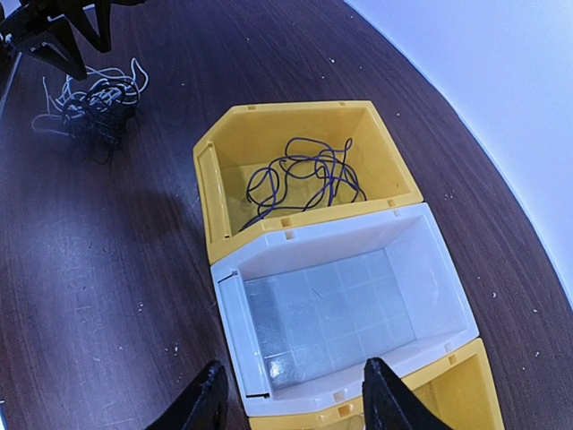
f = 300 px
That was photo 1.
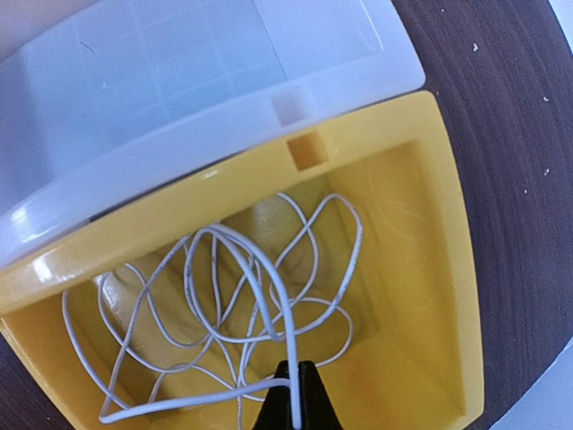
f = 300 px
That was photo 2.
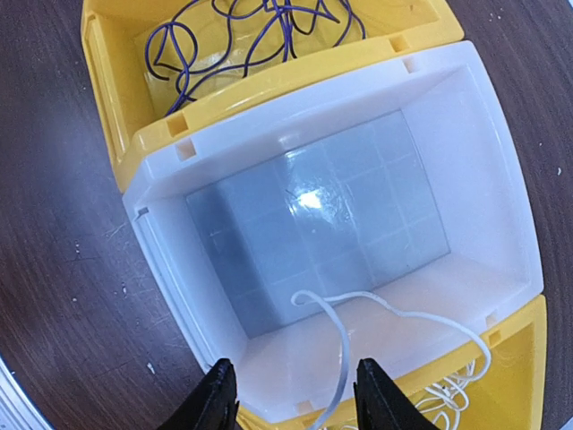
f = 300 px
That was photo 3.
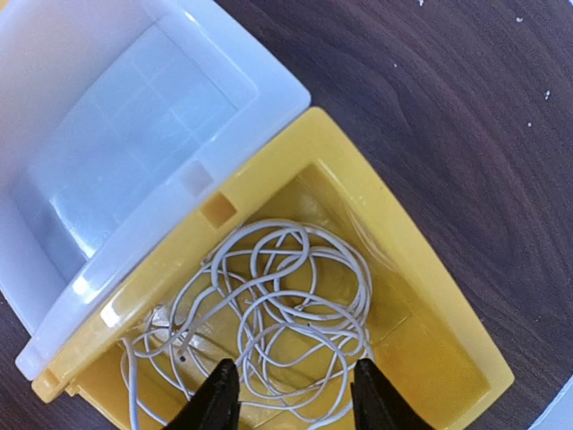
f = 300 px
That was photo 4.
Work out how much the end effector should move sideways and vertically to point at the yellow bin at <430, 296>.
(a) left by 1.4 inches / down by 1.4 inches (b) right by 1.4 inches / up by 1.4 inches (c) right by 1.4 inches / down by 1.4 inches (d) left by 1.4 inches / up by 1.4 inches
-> (b) right by 1.4 inches / up by 1.4 inches
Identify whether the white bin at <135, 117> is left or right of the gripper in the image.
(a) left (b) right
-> (a) left
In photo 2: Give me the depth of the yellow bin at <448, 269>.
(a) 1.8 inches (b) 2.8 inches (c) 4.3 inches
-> (b) 2.8 inches
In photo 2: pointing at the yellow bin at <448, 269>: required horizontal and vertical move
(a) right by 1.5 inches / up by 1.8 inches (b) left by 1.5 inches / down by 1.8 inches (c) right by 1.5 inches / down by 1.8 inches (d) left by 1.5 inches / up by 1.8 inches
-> (a) right by 1.5 inches / up by 1.8 inches
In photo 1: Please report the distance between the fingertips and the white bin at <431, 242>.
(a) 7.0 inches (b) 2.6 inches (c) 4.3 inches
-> (a) 7.0 inches
